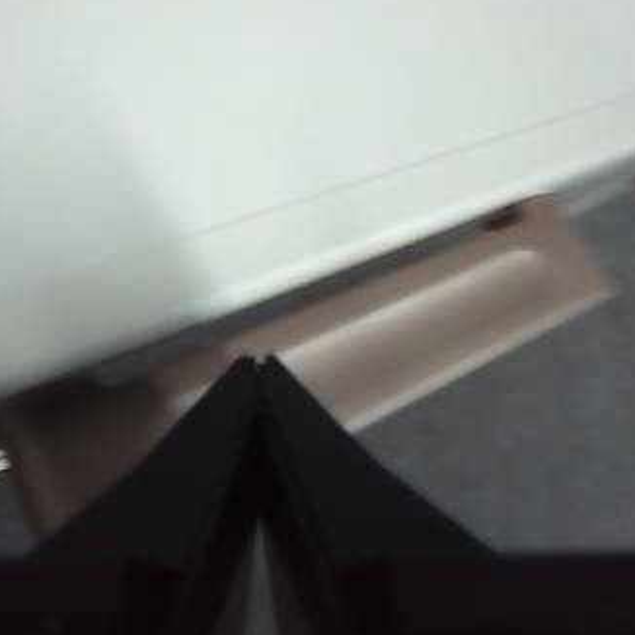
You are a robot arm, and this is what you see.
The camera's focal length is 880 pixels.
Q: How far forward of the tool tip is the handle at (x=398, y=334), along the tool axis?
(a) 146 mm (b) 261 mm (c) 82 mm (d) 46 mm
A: d
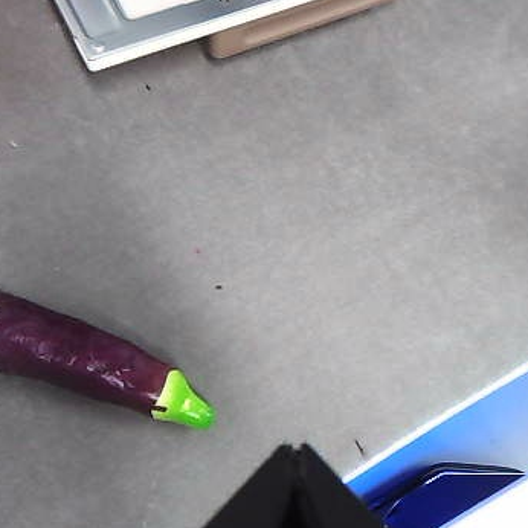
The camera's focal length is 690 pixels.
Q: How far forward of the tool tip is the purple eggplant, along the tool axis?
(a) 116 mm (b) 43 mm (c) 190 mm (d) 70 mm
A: c
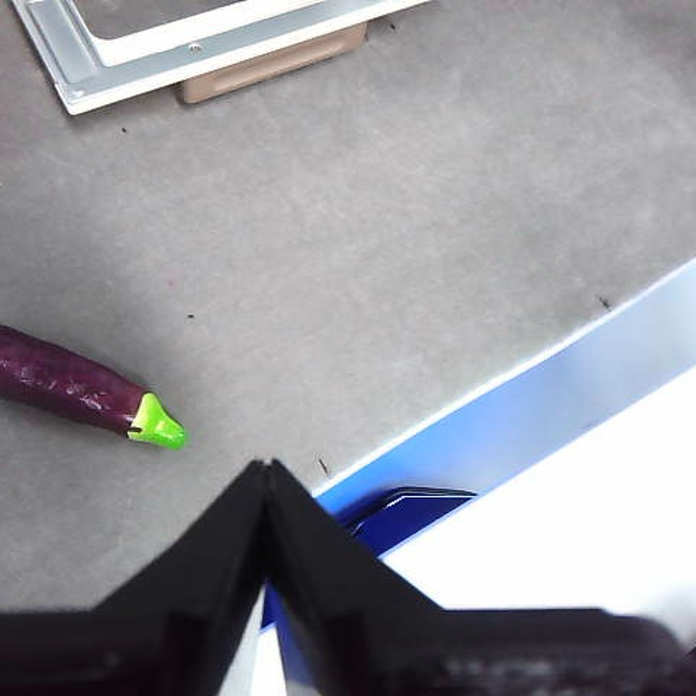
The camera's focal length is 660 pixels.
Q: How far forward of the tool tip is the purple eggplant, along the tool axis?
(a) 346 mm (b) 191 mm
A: b
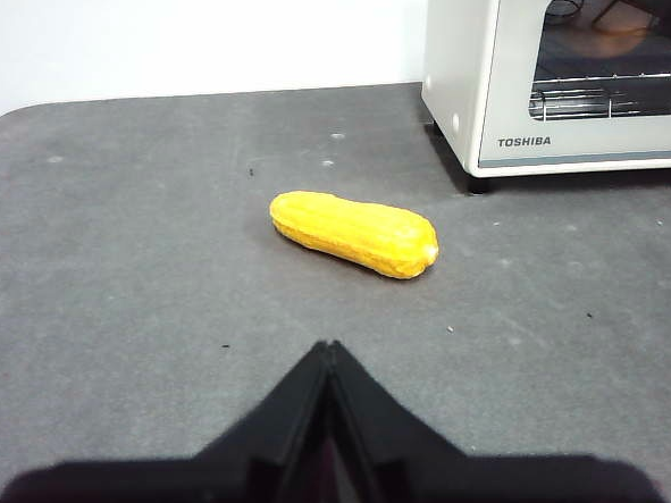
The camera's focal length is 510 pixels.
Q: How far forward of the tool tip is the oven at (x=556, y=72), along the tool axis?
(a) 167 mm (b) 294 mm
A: b
